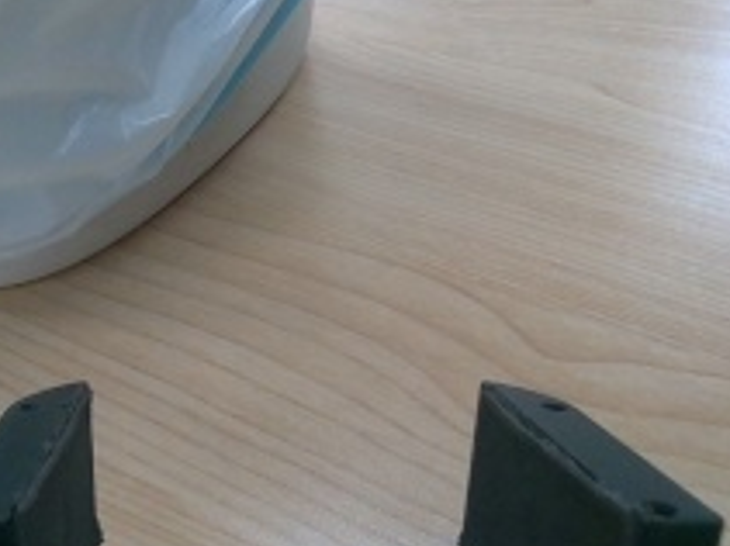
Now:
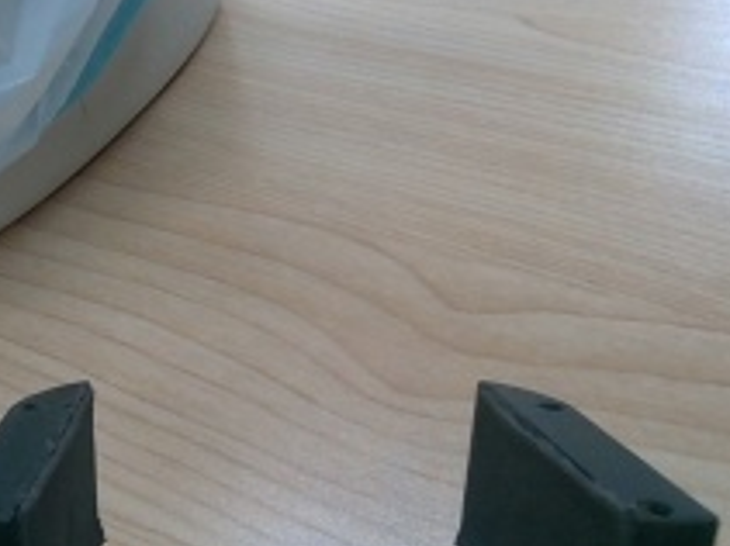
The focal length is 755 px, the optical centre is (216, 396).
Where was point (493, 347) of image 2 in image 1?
[581, 393]
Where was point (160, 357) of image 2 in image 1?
[260, 383]
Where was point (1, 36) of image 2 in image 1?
[147, 74]
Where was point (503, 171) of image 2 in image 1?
[585, 228]
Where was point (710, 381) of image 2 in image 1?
out of view
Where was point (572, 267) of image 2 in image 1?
[655, 323]
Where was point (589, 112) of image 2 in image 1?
[666, 178]
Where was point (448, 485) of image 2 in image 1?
hidden
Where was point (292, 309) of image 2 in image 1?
[387, 345]
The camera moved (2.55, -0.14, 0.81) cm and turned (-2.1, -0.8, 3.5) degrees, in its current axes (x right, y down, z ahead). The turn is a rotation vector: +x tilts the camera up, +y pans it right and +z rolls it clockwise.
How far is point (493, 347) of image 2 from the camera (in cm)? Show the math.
In image 1: (581, 393)
Lens distortion: small
Without the rotation = (581, 393) rotated by (2.1, 0.8, -3.5) degrees = (593, 342)
Parallax in x = 593 - 493 = 100 px
Pixels from centre = 593 - 216 = 377 px
Depth = (focal length * move right - pixels from centre * move ahead) / parallax = (755 * 2.55 - 377 * 0.81) / 100 = (1925.25 - 305.37) / 100 = 1619.88 / 100 = 16.2 cm
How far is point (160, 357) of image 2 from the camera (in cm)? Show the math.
In image 1: (260, 383)
Lens distortion: small
Without the rotation = (260, 383) rotated by (2.1, 0.8, -3.5) degrees = (269, 352)
Parallax in x = 269 - 160 = 109 px
Pixels from centre = 269 - 216 = 53 px
Depth = (focal length * move right - pixels from centre * move ahead) / parallax = (755 * 2.55 - 53 * 0.81) / 109 = (1925.25 - 42.93) / 109 = 1882.32 / 109 = 17.3 cm
